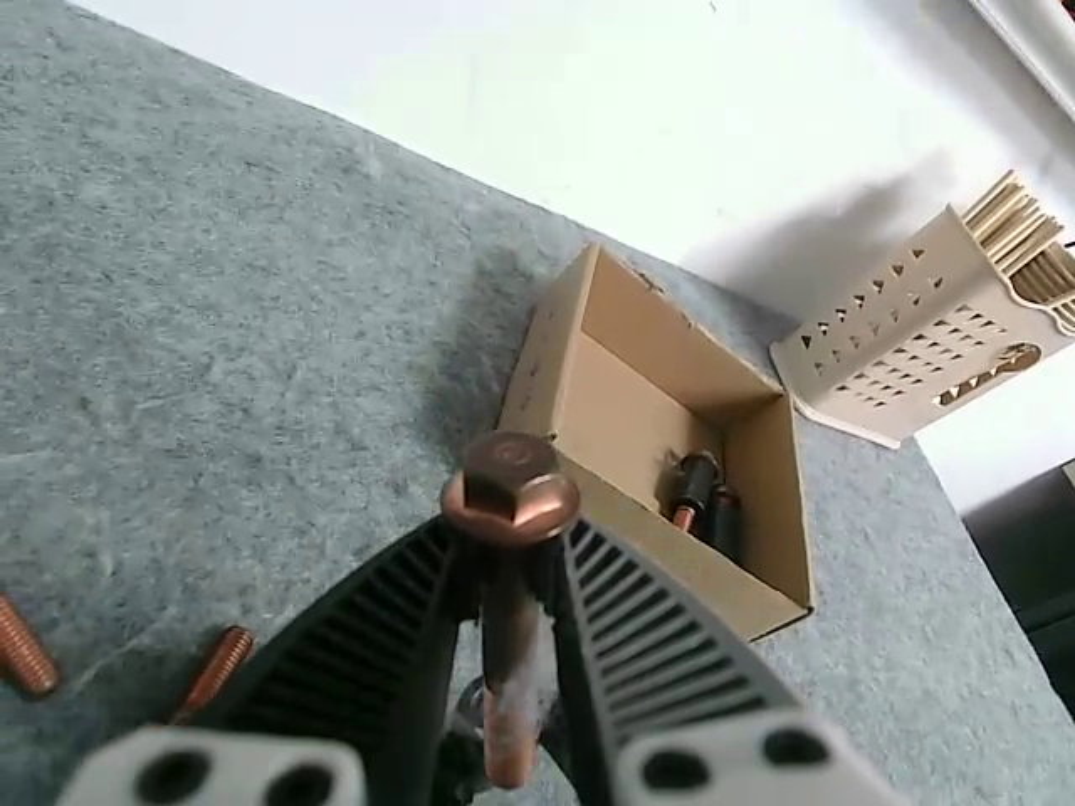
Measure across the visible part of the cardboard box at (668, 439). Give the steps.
Actual size ≈ 17.5 cm
Opposite edges: (531, 326), (809, 556)
Size in the image = √((809 - 531)² + (556 - 326)²) = 361 px
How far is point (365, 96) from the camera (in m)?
0.405
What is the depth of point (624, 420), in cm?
41.4
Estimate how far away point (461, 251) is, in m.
0.412
